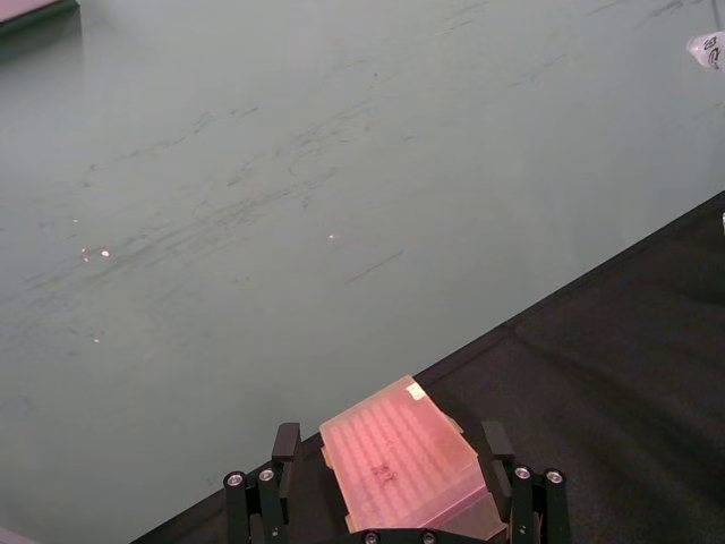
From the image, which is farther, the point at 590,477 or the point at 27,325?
the point at 27,325

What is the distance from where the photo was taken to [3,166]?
0.591m

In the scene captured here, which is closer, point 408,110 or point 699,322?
point 699,322

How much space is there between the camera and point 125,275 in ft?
2.156

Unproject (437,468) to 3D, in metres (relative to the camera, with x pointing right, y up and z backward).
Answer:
(0.038, -0.106, -0.232)

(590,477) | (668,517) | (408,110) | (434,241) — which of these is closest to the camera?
(668,517)

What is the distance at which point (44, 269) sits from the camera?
62.3 cm

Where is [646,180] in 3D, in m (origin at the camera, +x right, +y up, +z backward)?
(0.594, 0.180, -0.935)

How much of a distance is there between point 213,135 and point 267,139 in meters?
0.080

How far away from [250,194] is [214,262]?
0.120 m

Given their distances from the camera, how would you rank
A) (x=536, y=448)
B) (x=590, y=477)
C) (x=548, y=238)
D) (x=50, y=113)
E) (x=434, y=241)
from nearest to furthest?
(x=590, y=477) → (x=536, y=448) → (x=50, y=113) → (x=434, y=241) → (x=548, y=238)

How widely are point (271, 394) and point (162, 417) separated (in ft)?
0.567

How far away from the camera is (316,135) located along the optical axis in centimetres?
70.8

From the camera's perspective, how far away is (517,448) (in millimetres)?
286

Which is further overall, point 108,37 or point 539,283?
point 539,283

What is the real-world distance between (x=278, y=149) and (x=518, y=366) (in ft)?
1.638

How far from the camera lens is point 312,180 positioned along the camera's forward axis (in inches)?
28.31

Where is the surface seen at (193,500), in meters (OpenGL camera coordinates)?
(-0.291, -0.397, -0.749)

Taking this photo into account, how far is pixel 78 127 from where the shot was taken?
610 millimetres

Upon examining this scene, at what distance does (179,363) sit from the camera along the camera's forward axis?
0.701 metres

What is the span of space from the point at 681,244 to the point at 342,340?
522 mm

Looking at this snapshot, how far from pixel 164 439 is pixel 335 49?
675mm

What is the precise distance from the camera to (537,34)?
30.69 inches
